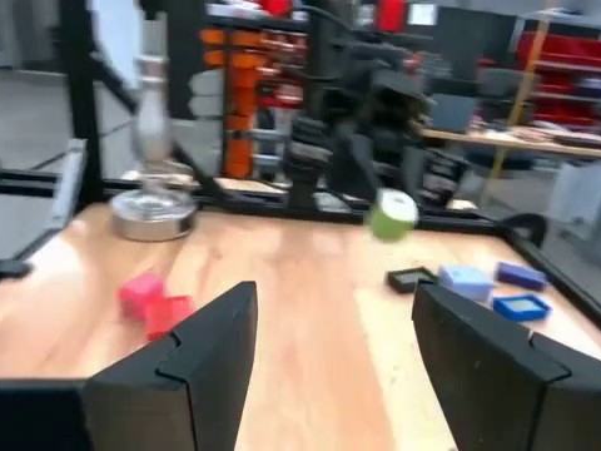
Work out how far pixel x=178, y=152 is from the camera's viewpoint. Reply in plain English.
=> Roughly 0.63 metres from the viewpoint.
Next, the distance between pixel x=549, y=248 and pixel x=269, y=74. Reply in plain English.
=> 2.09 metres
Pixel x=56, y=325 and pixel x=178, y=152: distance? Reply in plain English.
=> roughly 0.32 metres
depth from camera for pixel x=549, y=248
Reply in plain English.
=> Close to 2.65 metres.
Pixel x=282, y=65 or pixel x=56, y=325, which one's closer? Reply in plain English.
=> Pixel x=56, y=325 is closer.
I need to know if pixel x=269, y=74 is closer than 4.6 metres to the camera. Yes or no?
=> yes
Distance from camera to pixel x=194, y=103: does it exceed 3.5 metres? Yes or no?
=> no
